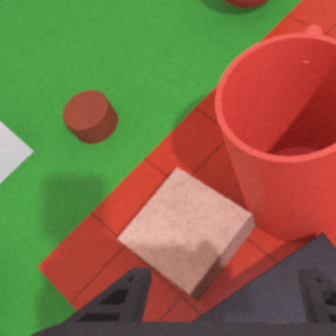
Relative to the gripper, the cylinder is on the left.
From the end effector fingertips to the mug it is 7 inches.
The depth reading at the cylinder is 13 inches.
